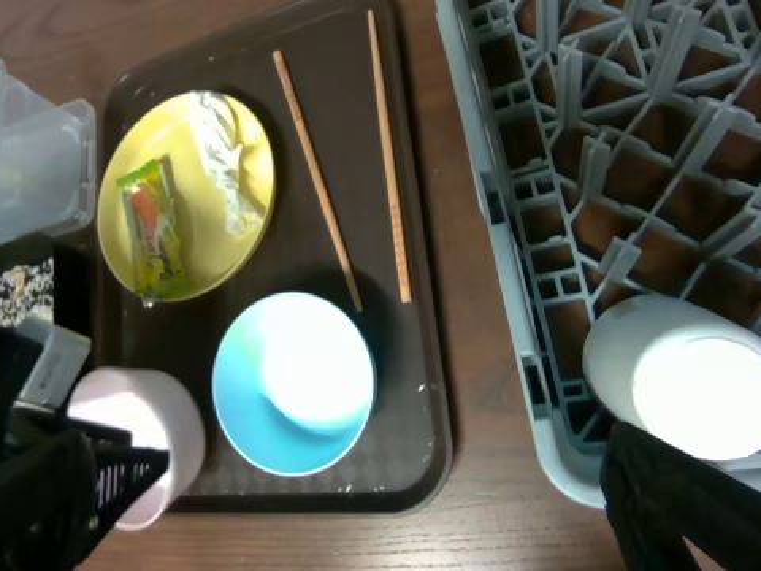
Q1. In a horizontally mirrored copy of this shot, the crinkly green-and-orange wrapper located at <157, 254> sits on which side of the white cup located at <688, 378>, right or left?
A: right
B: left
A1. A

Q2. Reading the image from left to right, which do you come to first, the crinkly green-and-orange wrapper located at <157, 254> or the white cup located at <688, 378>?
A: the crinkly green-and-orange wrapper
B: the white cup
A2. A

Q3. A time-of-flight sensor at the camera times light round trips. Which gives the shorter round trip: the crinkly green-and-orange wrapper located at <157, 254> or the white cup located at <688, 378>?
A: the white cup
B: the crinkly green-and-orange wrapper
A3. A

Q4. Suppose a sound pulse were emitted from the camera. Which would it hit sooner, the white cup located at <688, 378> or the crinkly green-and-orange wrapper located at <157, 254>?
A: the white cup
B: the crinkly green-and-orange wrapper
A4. A

